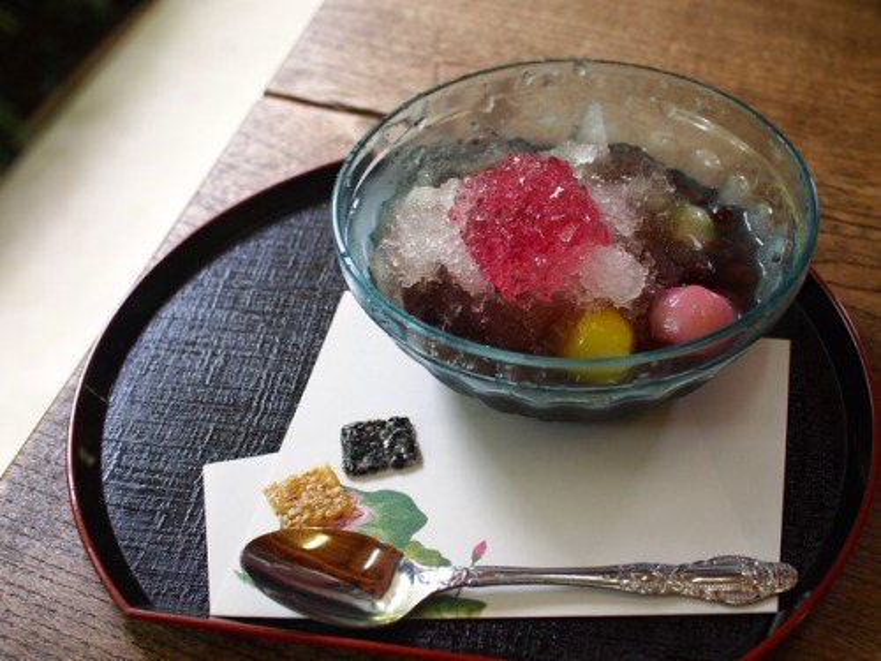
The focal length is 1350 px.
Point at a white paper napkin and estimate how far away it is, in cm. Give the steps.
Location: (533, 475)
Opposite edges: (205, 469), (781, 480)
Size in pixels = sqrt((781 - 205)^2 + (480 - 469)^2) = 576 px
Real size: about 15.3 cm
Distance = focal length * real size / size in pixels = 1350 * 15.3 / 576 = 35.9 cm
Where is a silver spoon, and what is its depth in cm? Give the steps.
Location: (404, 582)
Opposite edges: (240, 561), (795, 582)
Size in pixels = sqrt((795 - 240)^2 + (582 - 561)^2) = 555 px
Real size: about 13.7 cm
Distance = focal length * real size / size in pixels = 1350 * 13.7 / 555 = 33.3 cm
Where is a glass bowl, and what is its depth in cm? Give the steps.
Location: (573, 120)
Opposite edges: (333, 215), (816, 215)
Size in pixels = 816 - 333 = 483 px
Real size: about 14.1 cm
Distance = focal length * real size / size in pixels = 1350 * 14.1 / 483 = 39.4 cm
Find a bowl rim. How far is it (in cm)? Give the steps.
Location: (543, 358)
Opposite edges: (335, 235), (814, 238)
Size in pixels = sqrt((814 - 335)^2 + (238 - 235)^2) = 479 px
Real size: about 12.0 cm
Distance = focal length * real size / size in pixels = 1350 * 12.0 / 479 = 33.8 cm
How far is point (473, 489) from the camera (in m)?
0.357
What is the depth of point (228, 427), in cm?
38.0
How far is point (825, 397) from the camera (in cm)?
37.1
